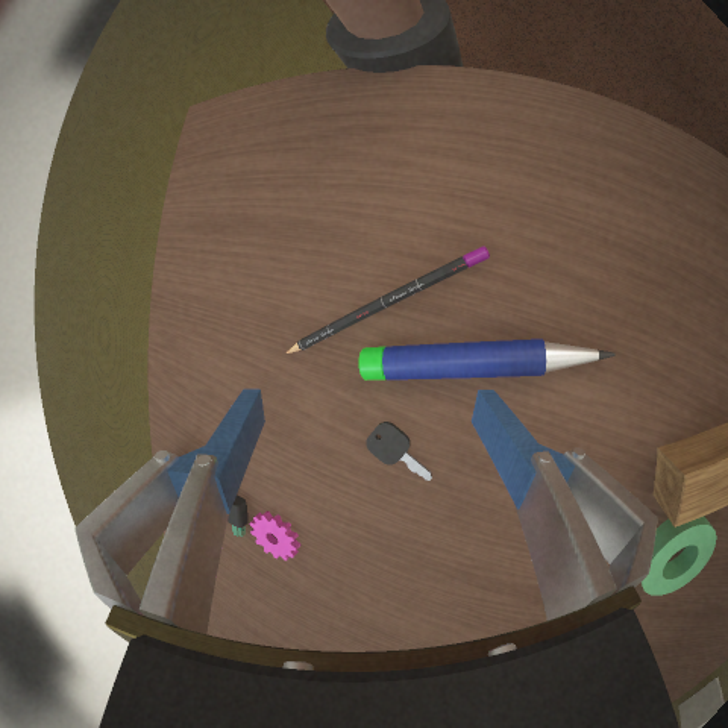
**Question:** how far is the gear off the gripper line vertically in the hand cam
Report lengths in m. Round it. Reply in plain English.
**Answer:** Shift 0.16 meters down to line up.

**Question:** Give the horizontal offset in the image from the fingertips to the marker at (x=472, y=360). Report lengths in m. Round it. Reply in plain English.
**Answer:** Something like 0.05 meters right.

**Question:** Please report the distance between the lens and the key. Report lengths in m. Round it. Reply in plain English.
**Answer:** Around 0.19 meters.

**Question:** How far left or right of the fingertips is the gear, in m? Round it. Reply in plain English.
**Answer:** It's 0.06 meters left.

